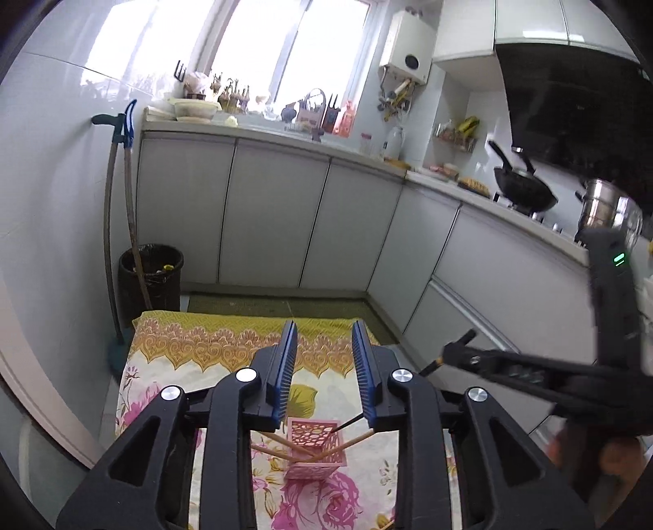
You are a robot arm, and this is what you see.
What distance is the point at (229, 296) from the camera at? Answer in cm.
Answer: 116.9
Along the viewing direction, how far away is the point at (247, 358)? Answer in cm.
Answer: 48.9
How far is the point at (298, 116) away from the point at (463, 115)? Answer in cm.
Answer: 113.2
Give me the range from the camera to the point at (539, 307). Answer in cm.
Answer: 54.4
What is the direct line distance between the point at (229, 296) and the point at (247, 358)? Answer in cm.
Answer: 74.7
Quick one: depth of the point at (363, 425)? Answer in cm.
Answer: 41.9
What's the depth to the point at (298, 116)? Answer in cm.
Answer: 135.1
